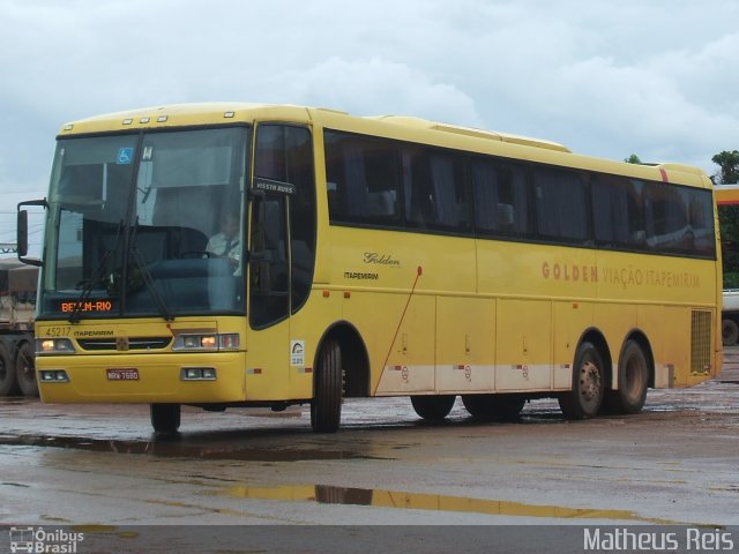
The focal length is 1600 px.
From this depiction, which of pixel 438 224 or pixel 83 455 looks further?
pixel 438 224

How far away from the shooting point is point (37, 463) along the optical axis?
13781 mm

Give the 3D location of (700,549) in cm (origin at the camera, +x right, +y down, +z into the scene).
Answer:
(177, 147, 857)

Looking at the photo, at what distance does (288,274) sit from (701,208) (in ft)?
34.8

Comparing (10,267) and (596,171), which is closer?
(596,171)

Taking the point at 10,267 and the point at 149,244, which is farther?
the point at 10,267

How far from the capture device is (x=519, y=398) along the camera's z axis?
74.3 ft

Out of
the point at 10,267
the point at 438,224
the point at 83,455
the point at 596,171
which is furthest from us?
the point at 10,267

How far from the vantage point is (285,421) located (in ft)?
69.9

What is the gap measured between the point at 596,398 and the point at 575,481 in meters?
10.5

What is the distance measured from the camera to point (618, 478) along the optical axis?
12.4 meters

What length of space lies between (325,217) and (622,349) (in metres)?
7.29

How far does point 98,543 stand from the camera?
28.7 feet

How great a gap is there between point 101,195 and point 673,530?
9.04 m

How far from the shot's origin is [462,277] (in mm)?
19859

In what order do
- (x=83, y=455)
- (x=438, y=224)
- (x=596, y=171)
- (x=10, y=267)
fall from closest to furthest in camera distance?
(x=83, y=455)
(x=438, y=224)
(x=596, y=171)
(x=10, y=267)

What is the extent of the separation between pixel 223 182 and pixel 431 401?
22.5 ft

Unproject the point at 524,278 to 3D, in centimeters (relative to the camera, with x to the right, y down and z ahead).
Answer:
(205, 2, 2106)

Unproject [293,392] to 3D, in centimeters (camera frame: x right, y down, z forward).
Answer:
(-79, 121, 1669)

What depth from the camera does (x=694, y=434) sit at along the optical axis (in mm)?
17812

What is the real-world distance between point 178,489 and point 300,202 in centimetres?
612

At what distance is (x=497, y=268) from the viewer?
67.4 ft

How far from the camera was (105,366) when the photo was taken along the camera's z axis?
16.3 m
